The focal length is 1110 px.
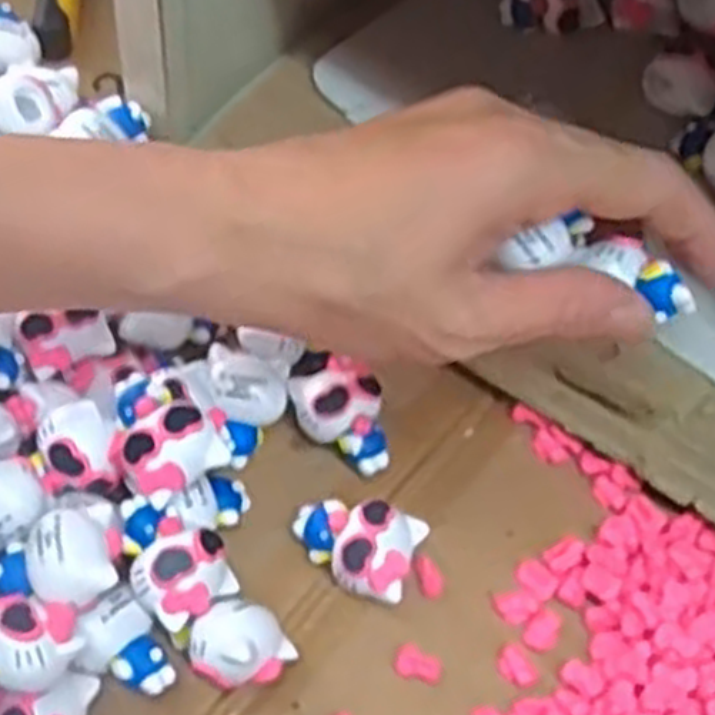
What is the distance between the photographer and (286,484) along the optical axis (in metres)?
0.333

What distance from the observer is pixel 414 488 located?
1.105ft

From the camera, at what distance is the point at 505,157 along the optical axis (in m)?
0.266

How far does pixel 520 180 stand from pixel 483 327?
0.118ft

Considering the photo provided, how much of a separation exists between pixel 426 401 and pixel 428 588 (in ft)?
0.212

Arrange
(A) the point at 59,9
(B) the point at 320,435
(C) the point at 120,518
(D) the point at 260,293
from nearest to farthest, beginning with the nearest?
(D) the point at 260,293 → (C) the point at 120,518 → (B) the point at 320,435 → (A) the point at 59,9

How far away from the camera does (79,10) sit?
1.354 ft

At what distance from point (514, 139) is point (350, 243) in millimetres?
49

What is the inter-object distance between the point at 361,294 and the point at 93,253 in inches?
2.43

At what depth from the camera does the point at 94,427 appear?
295mm

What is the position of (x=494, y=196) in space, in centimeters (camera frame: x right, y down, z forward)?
(3.2, -3.8, 26.6)

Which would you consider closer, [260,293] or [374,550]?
[260,293]

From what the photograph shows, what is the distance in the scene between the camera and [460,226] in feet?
0.867

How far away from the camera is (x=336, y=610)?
0.313 meters

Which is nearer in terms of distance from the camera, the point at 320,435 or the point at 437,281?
the point at 437,281

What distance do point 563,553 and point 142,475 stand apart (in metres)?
0.123

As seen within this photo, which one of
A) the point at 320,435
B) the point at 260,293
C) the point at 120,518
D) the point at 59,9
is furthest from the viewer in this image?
the point at 59,9

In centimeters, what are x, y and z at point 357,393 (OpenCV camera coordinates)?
(0.0, 1.1, 32.6)

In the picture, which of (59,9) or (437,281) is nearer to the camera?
(437,281)

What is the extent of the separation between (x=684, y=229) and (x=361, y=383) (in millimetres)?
99

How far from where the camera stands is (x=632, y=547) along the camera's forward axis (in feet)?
1.061

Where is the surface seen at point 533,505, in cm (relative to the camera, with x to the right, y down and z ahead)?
(5.3, 4.5, 33.6)

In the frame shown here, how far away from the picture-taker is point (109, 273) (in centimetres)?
25.0
